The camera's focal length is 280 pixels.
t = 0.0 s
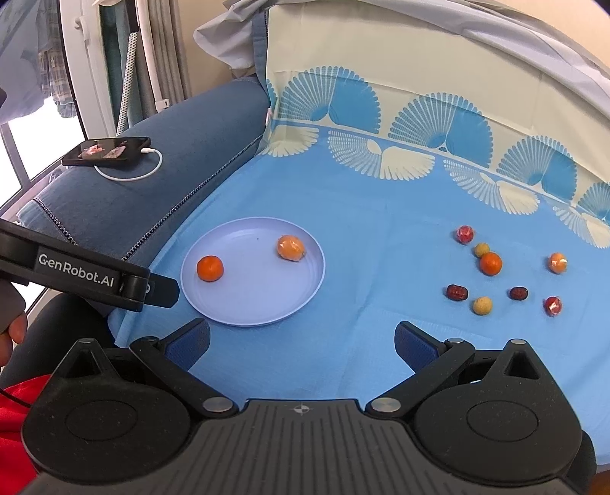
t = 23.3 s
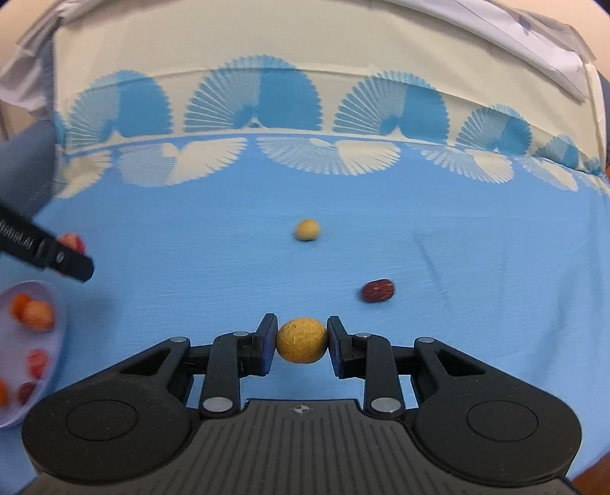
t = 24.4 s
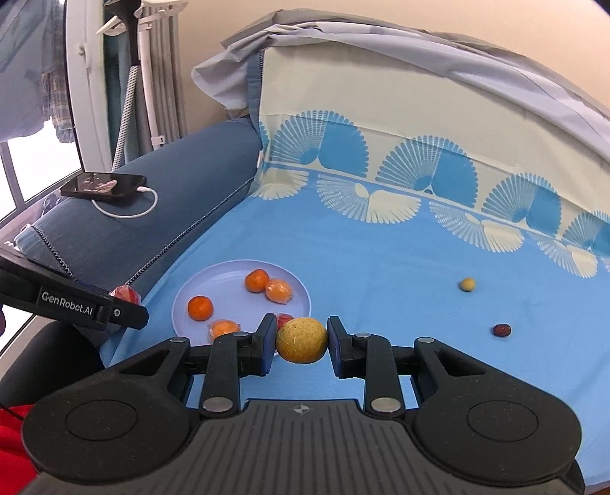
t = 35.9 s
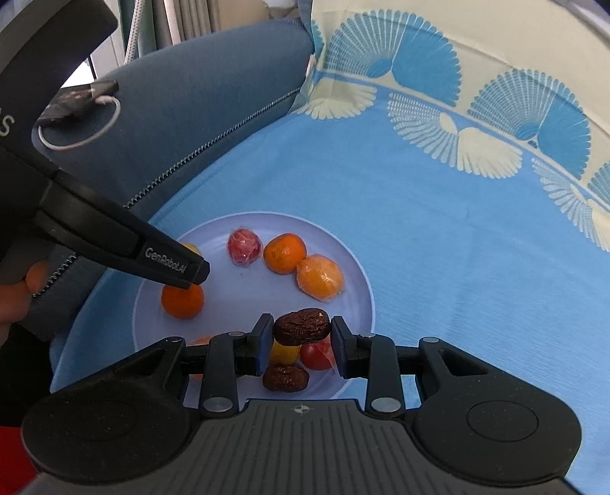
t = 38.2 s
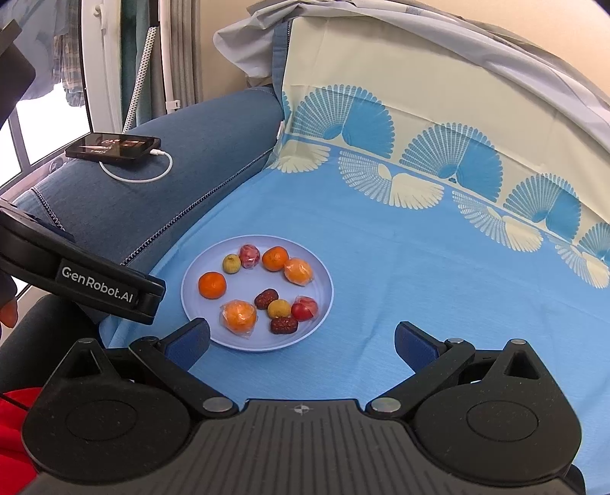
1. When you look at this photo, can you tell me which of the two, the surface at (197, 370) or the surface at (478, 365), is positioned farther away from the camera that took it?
The surface at (197, 370).
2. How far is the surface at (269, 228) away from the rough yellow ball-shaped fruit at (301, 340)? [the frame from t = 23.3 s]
22.9 cm.
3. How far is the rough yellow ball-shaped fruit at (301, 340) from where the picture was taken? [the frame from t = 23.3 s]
12.5 cm.
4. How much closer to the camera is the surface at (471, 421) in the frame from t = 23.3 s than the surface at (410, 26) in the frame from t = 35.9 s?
31.4 cm.
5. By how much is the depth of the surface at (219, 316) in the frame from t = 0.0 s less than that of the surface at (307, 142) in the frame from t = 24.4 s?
36.6 cm.
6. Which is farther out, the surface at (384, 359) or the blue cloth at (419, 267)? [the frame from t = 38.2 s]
The blue cloth at (419, 267).
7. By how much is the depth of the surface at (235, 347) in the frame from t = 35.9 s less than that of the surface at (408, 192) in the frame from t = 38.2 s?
52.3 cm.
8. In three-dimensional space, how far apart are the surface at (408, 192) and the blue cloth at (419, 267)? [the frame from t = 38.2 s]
24.2 cm.
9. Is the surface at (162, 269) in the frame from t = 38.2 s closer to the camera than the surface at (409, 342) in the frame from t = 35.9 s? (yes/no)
No.
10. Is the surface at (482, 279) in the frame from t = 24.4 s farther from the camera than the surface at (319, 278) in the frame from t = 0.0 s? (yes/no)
Yes.
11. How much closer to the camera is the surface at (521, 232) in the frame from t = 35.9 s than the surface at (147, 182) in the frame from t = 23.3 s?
14.0 cm.
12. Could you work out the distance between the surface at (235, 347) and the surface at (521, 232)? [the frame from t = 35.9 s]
37.3 cm.
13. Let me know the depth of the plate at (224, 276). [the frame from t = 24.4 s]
45.4 cm.
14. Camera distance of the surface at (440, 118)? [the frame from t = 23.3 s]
53.2 cm.
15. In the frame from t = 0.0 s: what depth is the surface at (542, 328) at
30.8 cm.
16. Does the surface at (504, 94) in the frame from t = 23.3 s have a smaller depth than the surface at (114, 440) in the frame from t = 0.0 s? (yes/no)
No.
